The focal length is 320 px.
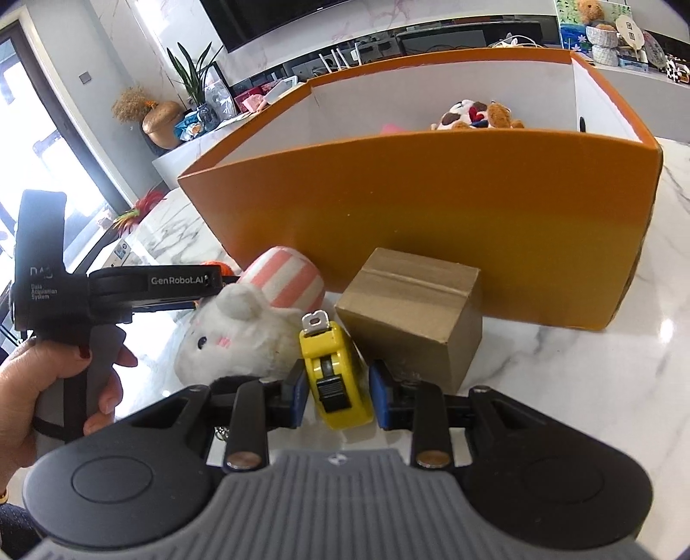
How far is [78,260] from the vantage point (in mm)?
2099

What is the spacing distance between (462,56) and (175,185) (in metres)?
2.457

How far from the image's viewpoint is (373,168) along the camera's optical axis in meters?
0.138

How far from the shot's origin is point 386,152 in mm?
128

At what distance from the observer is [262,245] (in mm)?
234

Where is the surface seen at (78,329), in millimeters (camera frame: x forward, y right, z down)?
(144, -154, 22)

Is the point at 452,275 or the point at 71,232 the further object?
the point at 71,232

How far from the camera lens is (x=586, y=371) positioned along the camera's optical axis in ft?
0.445

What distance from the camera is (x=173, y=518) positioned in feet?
0.124

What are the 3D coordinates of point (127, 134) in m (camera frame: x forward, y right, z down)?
(1.895, -1.642, -1.214)

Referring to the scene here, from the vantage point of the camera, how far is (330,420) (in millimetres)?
124

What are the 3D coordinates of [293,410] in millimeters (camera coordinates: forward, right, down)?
(93, -14, 36)

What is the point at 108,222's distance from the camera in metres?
2.274

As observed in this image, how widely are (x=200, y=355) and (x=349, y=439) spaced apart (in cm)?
9.0

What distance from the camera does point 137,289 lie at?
0.152 meters

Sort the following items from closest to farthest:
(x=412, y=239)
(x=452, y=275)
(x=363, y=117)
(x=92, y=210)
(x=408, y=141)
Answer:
(x=408, y=141) → (x=452, y=275) → (x=412, y=239) → (x=363, y=117) → (x=92, y=210)

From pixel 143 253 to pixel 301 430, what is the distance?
445mm

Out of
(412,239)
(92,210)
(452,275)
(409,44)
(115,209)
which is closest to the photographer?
(452,275)

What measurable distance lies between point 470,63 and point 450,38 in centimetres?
131.9

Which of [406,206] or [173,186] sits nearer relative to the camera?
[406,206]

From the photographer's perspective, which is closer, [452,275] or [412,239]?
[452,275]

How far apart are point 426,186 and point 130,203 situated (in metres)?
2.709
